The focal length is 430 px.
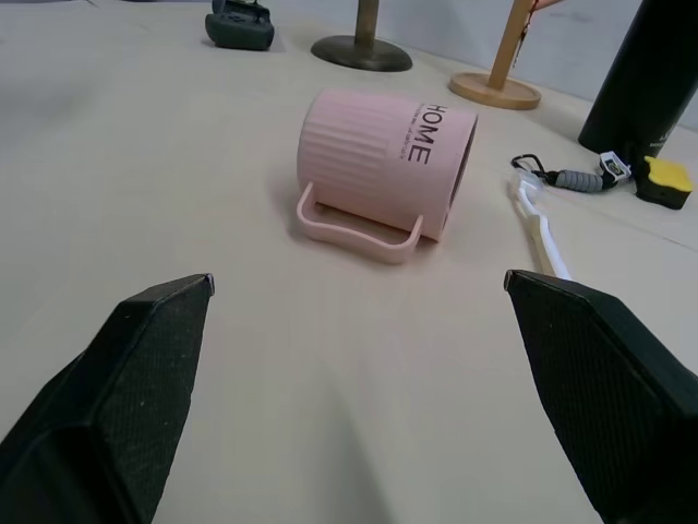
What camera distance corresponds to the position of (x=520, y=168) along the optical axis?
39.9 centimetres

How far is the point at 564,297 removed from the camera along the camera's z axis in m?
0.080

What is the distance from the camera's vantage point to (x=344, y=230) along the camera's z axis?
25.1 centimetres

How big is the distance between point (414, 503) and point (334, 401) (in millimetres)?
50

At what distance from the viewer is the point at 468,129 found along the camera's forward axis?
0.237 metres

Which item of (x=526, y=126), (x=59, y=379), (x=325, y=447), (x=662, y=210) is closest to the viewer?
(x=59, y=379)

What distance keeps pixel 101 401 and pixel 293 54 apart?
65.9cm

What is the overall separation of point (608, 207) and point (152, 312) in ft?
1.276

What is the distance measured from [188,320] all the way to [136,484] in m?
0.032

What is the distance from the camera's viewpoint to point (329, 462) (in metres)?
0.160

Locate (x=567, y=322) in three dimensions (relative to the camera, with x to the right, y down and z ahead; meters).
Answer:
(0.041, 0.011, 0.078)

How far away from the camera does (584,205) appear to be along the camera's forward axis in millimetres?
359

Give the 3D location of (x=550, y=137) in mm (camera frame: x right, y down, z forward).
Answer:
(240, -145, 497)

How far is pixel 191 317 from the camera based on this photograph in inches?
3.52

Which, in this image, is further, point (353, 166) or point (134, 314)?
point (353, 166)

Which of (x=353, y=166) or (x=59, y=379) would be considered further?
(x=353, y=166)

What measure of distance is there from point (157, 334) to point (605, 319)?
75 mm

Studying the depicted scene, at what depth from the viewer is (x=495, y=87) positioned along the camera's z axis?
593 mm

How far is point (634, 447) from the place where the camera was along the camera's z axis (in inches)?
2.41

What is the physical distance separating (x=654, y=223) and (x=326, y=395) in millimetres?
322

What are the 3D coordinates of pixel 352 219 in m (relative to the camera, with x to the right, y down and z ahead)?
(0.006, -0.027, 0.279)

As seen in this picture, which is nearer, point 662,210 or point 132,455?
point 132,455

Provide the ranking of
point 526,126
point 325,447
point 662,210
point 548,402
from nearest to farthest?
point 548,402 < point 325,447 < point 662,210 < point 526,126
